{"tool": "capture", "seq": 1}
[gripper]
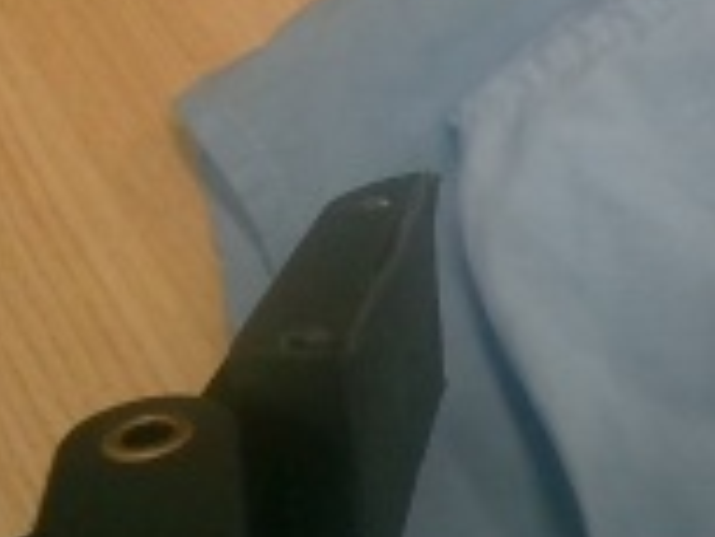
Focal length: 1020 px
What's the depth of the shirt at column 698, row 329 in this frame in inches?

4.4

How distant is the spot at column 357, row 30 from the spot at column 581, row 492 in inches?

2.8

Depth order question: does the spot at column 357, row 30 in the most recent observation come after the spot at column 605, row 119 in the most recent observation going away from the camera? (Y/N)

Y

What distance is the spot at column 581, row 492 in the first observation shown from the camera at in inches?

4.3

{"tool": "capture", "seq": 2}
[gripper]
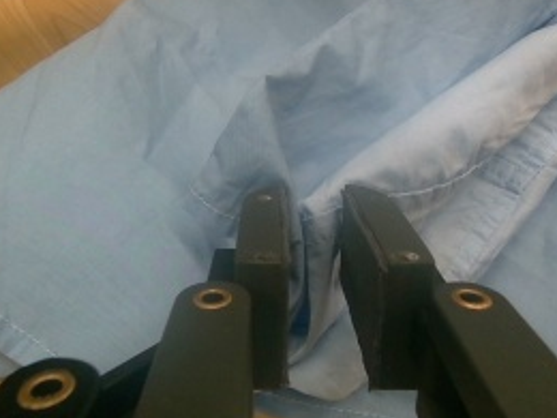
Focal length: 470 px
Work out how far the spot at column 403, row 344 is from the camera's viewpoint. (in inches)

2.9

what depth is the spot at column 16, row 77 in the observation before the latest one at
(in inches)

6.5

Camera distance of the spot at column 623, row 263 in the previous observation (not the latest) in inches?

4.6

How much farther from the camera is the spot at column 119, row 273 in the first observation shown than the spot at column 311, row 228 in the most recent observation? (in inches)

1.7

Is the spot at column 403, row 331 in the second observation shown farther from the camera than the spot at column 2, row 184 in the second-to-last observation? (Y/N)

N

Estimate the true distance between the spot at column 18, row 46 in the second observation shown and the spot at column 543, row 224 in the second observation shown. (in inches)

10.2

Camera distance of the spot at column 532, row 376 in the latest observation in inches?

2.1

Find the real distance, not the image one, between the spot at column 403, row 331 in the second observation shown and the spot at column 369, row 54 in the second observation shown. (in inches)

3.4

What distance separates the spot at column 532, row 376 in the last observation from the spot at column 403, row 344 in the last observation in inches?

0.9

